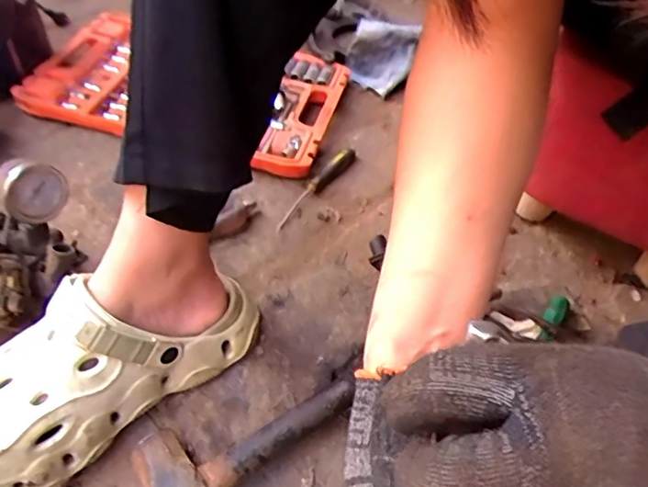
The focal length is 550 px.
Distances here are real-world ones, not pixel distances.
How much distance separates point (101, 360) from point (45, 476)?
8.3 cm

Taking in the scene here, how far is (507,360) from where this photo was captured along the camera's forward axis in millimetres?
194

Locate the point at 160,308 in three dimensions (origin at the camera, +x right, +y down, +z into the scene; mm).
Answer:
(-124, 49, 414)

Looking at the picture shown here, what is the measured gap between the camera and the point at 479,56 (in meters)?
0.308

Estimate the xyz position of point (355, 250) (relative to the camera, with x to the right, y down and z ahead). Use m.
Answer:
(0.034, 0.007, 0.587)

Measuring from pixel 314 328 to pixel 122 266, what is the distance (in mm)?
190

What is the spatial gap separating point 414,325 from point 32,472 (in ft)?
0.898

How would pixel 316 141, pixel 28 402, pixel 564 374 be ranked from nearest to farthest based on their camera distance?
pixel 564 374 < pixel 28 402 < pixel 316 141

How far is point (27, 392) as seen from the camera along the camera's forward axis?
371 mm

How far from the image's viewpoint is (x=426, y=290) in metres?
0.291

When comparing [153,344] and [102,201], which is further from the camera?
[102,201]

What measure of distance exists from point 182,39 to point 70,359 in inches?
8.89

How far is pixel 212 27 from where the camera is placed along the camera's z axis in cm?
31.3

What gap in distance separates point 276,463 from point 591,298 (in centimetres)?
38.7

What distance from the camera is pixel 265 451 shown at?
0.408m

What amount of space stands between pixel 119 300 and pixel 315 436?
191 mm

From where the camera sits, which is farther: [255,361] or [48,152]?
[48,152]

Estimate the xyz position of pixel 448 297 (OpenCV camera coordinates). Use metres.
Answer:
(0.067, 0.029, 0.293)

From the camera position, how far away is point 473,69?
31.0cm

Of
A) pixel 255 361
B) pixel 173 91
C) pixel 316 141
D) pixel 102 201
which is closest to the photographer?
pixel 173 91

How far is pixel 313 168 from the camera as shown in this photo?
667 millimetres

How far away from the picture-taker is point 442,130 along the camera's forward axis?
315mm

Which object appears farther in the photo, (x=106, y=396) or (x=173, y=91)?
(x=106, y=396)
